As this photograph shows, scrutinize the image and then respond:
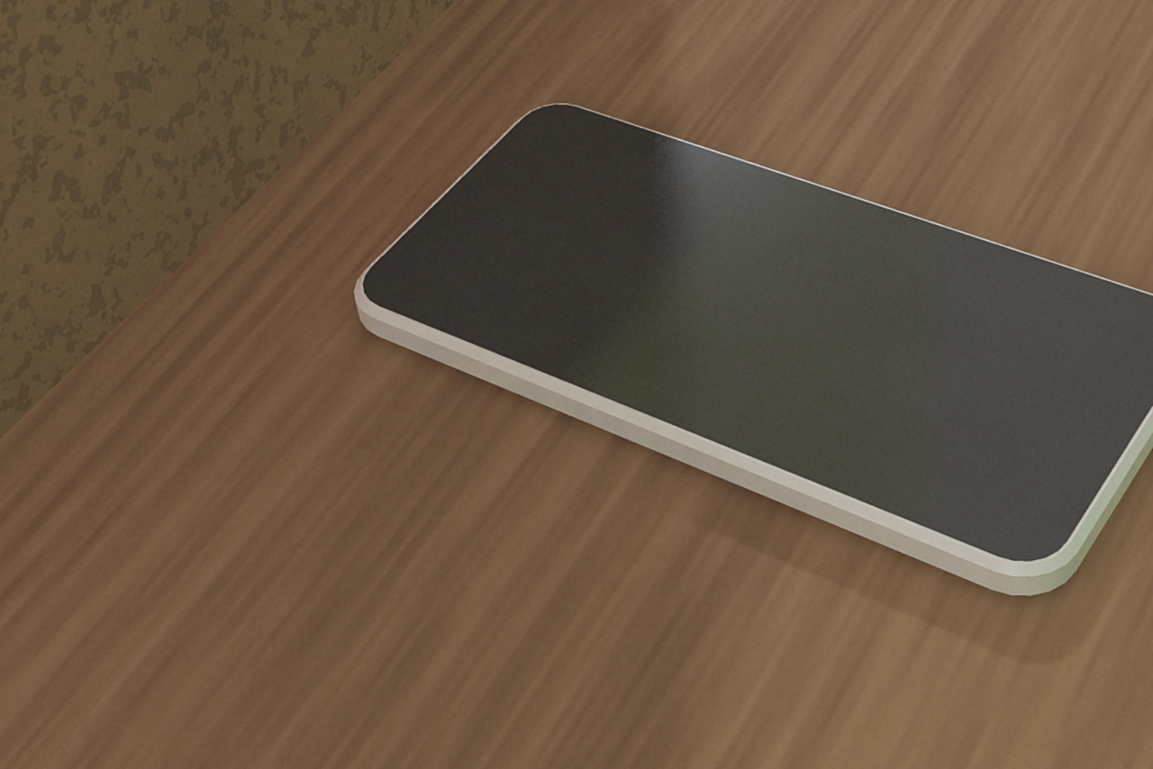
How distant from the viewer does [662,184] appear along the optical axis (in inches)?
16.28

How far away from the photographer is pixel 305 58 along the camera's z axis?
17.31 inches

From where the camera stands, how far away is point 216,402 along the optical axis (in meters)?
0.395

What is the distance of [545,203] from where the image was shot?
1.356 ft

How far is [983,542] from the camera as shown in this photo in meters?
0.339

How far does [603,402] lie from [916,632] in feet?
0.239

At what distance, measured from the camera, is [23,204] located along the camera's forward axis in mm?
380

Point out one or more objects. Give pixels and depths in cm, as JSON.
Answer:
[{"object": "phone", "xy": [786, 340], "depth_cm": 37.8}]

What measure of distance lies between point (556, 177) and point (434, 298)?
0.135ft

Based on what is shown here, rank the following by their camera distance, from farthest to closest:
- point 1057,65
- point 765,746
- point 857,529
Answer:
point 1057,65 > point 857,529 > point 765,746

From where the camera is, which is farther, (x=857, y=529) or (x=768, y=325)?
(x=768, y=325)

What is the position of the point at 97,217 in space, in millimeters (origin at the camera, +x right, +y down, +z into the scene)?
(-94, -33, 398)

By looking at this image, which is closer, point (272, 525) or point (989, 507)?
point (989, 507)

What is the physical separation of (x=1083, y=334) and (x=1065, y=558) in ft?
0.172

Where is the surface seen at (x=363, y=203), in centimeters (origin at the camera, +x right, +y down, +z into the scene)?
(-4.5, -3.8, 43.3)

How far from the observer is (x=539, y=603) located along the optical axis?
351mm

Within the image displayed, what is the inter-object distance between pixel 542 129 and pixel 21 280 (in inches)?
4.47

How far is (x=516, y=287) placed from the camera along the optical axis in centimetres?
39.6
